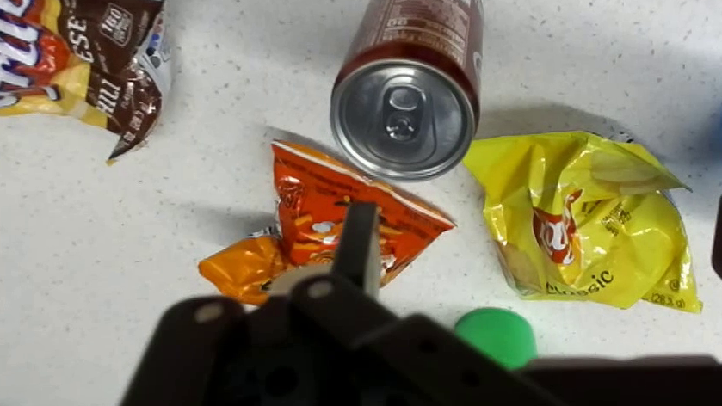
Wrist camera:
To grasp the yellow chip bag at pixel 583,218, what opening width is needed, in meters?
about 0.108 m
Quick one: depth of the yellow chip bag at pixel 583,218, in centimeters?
about 35.0 cm
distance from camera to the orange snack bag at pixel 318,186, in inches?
about 13.8 in
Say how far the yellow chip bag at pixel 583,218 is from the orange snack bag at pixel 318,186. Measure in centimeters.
about 14.8 cm
